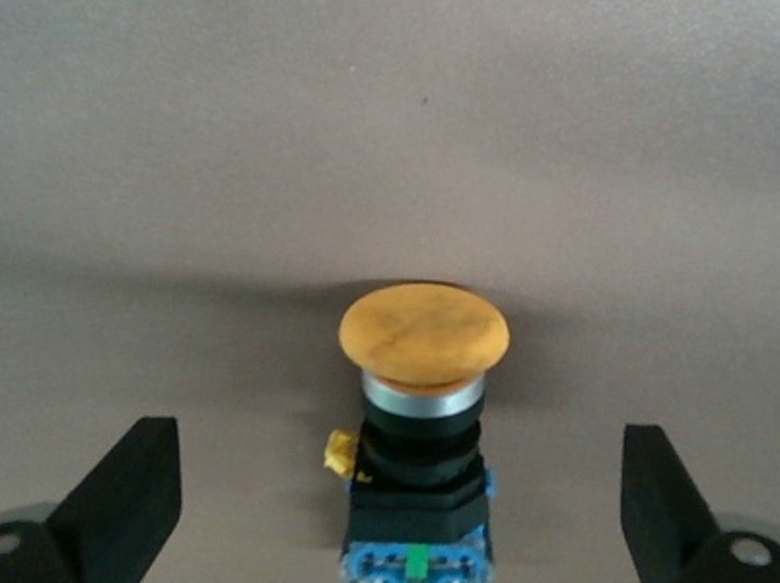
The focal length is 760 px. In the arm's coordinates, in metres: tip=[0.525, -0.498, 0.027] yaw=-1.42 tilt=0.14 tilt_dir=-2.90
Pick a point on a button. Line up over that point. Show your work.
Button: at (419, 465)
Where the gripper would land: (404, 443)
Offset right in the picture ≈ 0.003 m
Offset up in the picture ≈ -0.006 m
Picture right, in the arm's axes = (cos(yaw), sin(yaw)) = (cos(-1.42), sin(-1.42)) = (0.150, -0.989)
Picture up, in the arm's axes = (-sin(yaw), cos(yaw)) = (0.989, 0.150)
Move = offset right * picture right + offset up * picture up = 0.003 * (0.150, -0.989) + (-0.006) * (0.989, 0.150) = (-0.005, -0.004) m
Target = tip + move = (0.525, -0.498) + (-0.005, -0.004) = (0.520, -0.502) m
Length of the move = sqrt((-0.005)^2 + (-0.004)^2) = 0.006 m
Lined up before the move (within 0.02 m)? 0.006 < 0.02, so yes
